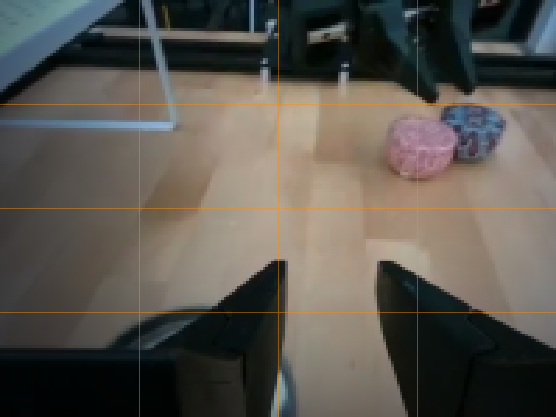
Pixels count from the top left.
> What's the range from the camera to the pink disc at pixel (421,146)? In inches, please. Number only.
13.0
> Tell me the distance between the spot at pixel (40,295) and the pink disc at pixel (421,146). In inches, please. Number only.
12.6
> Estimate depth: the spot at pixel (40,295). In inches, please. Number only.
10.5
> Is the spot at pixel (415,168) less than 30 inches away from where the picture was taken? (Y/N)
Y.
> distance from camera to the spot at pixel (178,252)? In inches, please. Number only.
11.5
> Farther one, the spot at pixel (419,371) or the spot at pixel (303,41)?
spot at pixel (303,41)
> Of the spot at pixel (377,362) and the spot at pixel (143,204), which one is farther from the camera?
spot at pixel (143,204)
